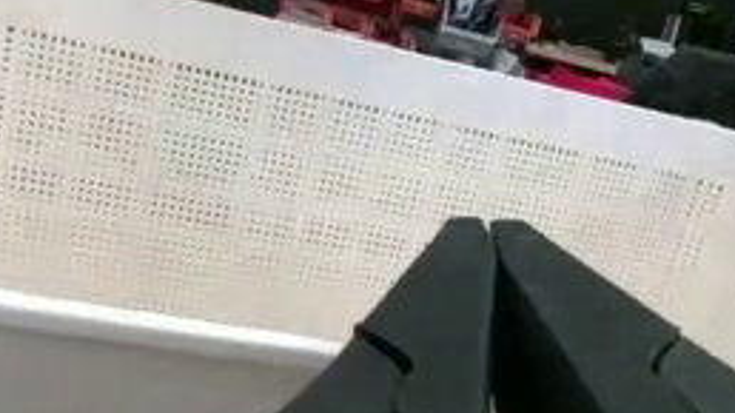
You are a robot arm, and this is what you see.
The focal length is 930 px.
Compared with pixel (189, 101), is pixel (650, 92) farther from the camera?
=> Yes.
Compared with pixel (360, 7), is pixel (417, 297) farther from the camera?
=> No.
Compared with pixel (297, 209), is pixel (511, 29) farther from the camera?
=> Yes.
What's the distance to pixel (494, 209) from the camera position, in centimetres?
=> 40
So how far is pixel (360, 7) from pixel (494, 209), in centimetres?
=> 197
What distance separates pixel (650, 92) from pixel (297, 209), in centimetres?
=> 308
